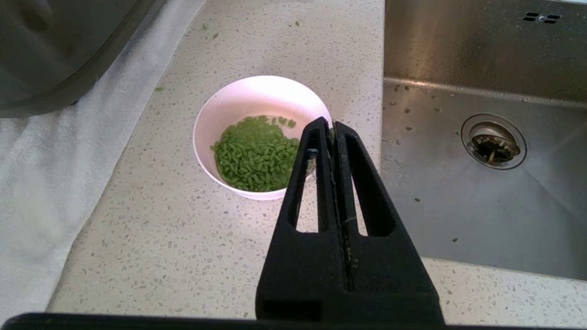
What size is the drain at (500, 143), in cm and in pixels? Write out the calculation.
Real span ≈ 10.4 cm
Endpoints: (461, 130), (525, 152)
Apparent span = sqrt((525 - 461)^2 + (152 - 130)^2) = 68 px
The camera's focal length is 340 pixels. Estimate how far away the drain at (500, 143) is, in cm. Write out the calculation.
Distance from the camera = focal length * real span / apparent span = 340 * 10.4 / 68 = 52.0 cm
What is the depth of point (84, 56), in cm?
26.9
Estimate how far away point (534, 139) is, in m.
0.551
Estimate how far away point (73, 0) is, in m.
0.249
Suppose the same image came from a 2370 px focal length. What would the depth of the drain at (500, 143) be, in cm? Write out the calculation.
Distance from the camera = focal length * real span / apparent span = 2370 * 10.4 / 68 = 362.5 cm
